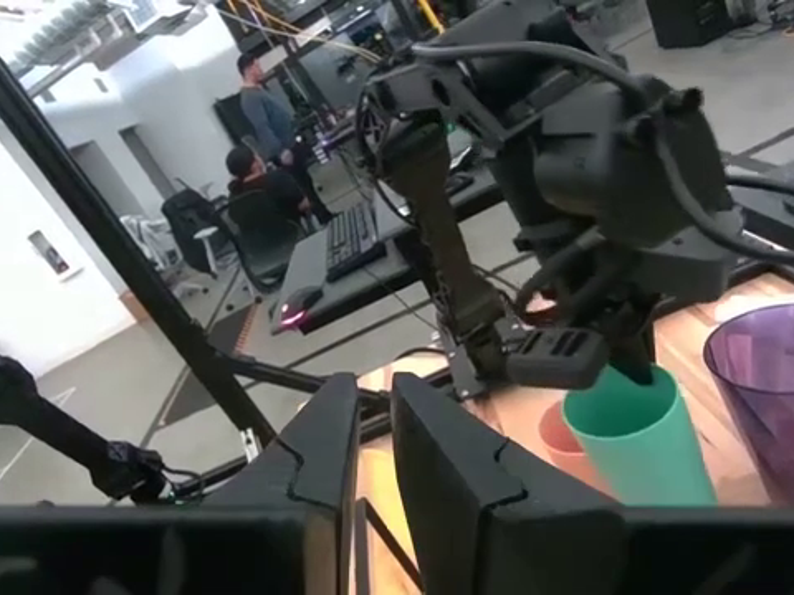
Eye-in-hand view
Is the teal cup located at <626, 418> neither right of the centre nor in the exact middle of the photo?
no

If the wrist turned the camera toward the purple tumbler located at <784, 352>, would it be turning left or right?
right

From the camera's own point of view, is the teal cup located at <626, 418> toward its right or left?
right

